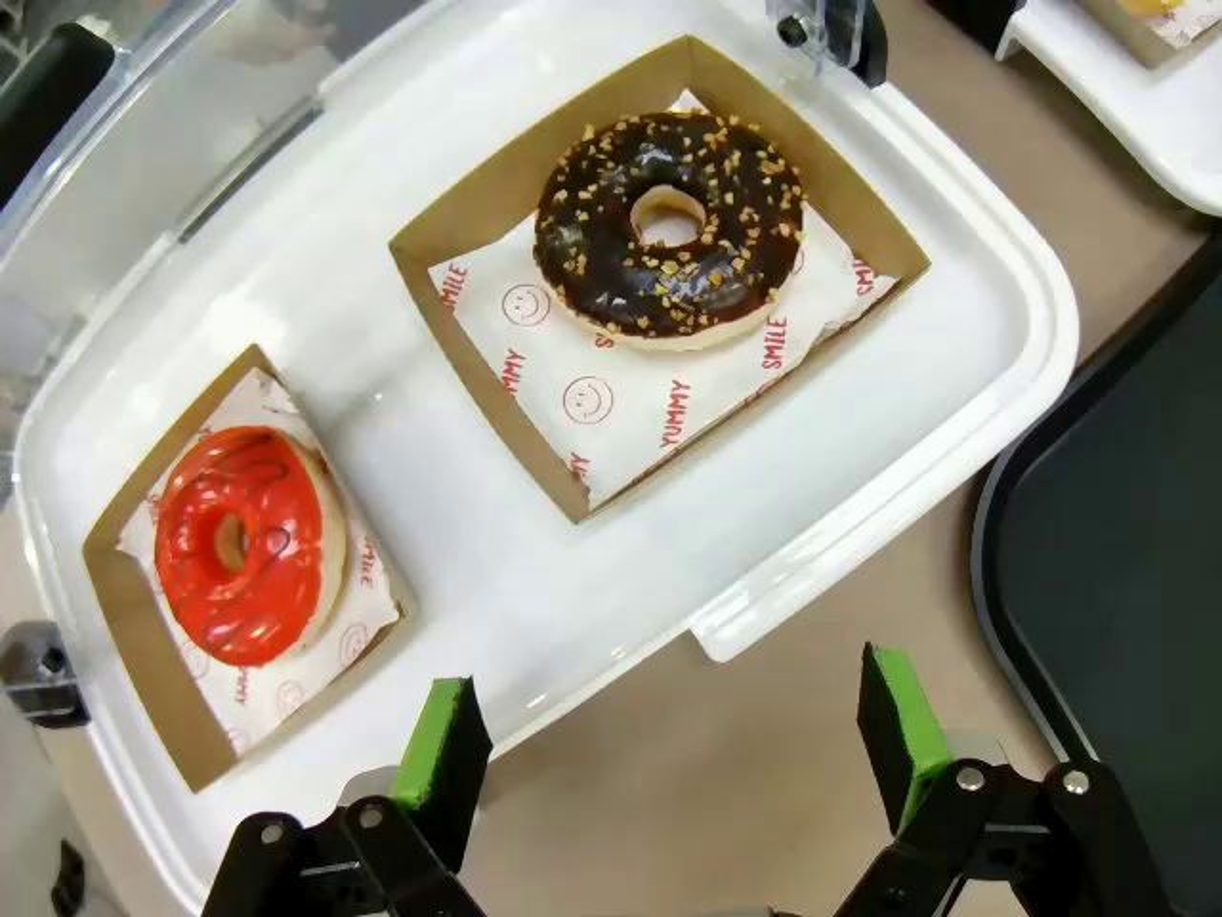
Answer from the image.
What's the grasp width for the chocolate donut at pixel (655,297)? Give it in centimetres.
8.8
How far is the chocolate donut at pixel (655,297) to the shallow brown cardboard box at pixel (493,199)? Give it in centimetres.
8.2
